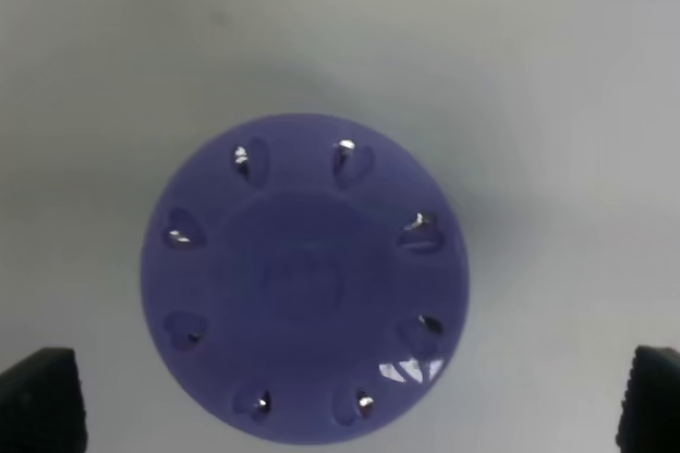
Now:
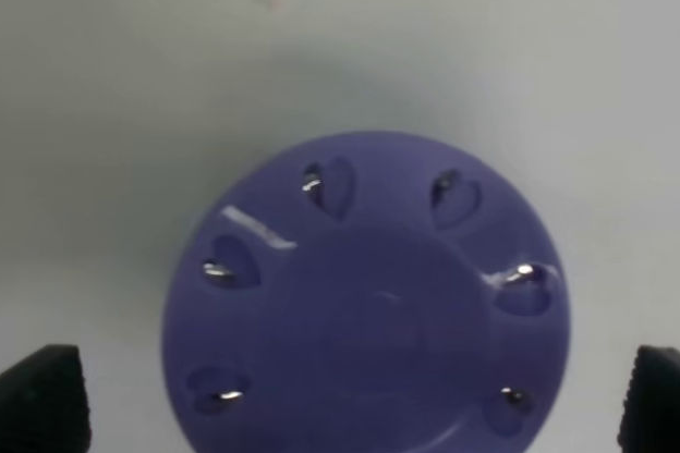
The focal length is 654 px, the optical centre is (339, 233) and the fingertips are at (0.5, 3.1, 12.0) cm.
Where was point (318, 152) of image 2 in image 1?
[240, 135]
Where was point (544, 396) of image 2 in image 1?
[452, 320]
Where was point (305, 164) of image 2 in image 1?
[230, 146]
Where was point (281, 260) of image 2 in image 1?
[221, 224]
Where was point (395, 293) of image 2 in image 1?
[310, 243]
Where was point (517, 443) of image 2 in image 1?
[435, 362]
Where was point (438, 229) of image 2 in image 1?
[341, 189]
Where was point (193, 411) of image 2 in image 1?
[171, 348]
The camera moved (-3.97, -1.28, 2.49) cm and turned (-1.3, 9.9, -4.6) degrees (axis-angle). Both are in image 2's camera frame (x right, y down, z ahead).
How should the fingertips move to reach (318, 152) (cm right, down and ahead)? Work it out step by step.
Same point in image 1: (240, 135)
Lens distortion: small
Without the rotation = (240, 135) rotated by (1.3, -9.9, 4.6) degrees = (129, 103)
Disparity in x = 129 - 318 = -189 px
Pixels from centre = 129 - 339 = -210 px
Depth = (focal length · move right - pixels from centre · move ahead) / disparity = (654 · (-3.97) - (-210) · 2.49) / (-189) = (-2596.38 - (-522.9)) / (-189) = -2073.48 / (-189) = 11.0 cm
Right of the camera = (x - centre x) · depth / focal length = (318 - 339) · 11.0 / 654 = -0.4 cm
Down from the camera = (y - centre y) · depth / focal length = (152 - 233) · 11.0 / 654 = -1.4 cm
From the fingertips = (right, down, depth) - fingertips = (-0.4, -1.4, 11.0) - (0.5, 3.1, 12.0) = (-0.9, -4.5, -1.0) cm
Between the fingers? no
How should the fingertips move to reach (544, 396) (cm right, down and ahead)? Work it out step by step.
Same point in image 1: (452, 320)
Lens distortion: small
Without the rotation = (452, 320) rotated by (1.3, -9.9, 4.6) degrees = (331, 308)
Disparity in x = 331 - 544 = -213 px
Pixels from centre = 331 - 339 = -8 px
Depth = (focal length · move right - pixels from centre · move ahead) / disparity = (654 · (-3.97) - (-8) · 2.49) / (-213) = (-2596.38 - (-19.92)) / (-213) = -2576.46 / (-213) = 12.1 cm
Right of the camera = (x - centre x) · depth / focal length = (544 - 339) · 12.1 / 654 = 3.8 cm
Down from the camera = (y - centre y) · depth / focal length = (396 - 233) · 12.1 / 654 = 3.0 cm
From the fingertips = (right, down, depth) - fingertips = (3.8, 3.0, 12.1) - (0.5, 3.1, 12.0) = (3.3, -0.1, 0.1) cm
Between the fingers? maybe
